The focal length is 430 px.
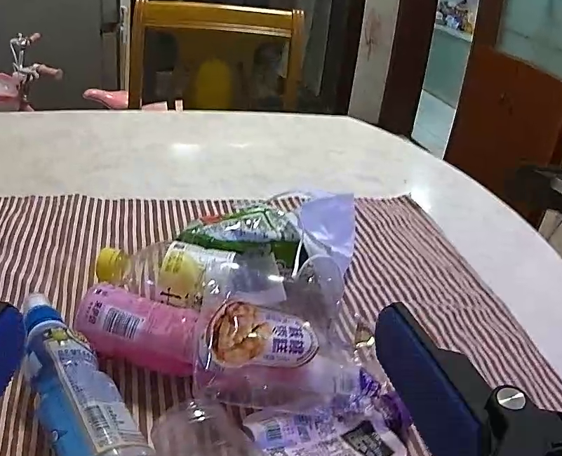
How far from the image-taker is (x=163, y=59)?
942mm

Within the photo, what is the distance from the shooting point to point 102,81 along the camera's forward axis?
1.731 meters

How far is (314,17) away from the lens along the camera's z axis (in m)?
2.788

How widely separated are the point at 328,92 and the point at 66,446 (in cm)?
311.0

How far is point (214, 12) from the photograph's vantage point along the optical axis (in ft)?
2.935

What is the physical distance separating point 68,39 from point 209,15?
1.064 metres

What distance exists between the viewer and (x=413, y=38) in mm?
2797

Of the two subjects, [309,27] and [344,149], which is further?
[309,27]

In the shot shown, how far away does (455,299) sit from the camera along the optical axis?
0.439m

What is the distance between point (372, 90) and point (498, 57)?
116.3 cm

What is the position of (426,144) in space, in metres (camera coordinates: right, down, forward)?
(1.129, -0.604, 3.126)

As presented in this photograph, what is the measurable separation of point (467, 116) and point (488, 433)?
247.8 centimetres

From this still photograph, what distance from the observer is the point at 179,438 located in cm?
22.9

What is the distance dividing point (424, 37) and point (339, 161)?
8.662ft

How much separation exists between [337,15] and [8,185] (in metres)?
2.762

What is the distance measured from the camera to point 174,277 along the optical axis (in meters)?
0.322

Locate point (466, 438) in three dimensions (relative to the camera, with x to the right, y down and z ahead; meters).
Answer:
(0.039, 0.043, 0.074)

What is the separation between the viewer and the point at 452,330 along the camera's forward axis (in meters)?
0.397

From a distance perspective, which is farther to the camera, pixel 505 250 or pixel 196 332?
pixel 505 250

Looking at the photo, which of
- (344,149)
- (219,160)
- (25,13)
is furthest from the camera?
(25,13)

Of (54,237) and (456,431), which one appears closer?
(456,431)

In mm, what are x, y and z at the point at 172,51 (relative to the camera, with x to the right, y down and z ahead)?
(-248, -416, 936)

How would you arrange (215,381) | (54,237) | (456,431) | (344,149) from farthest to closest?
(344,149) > (54,237) > (215,381) > (456,431)
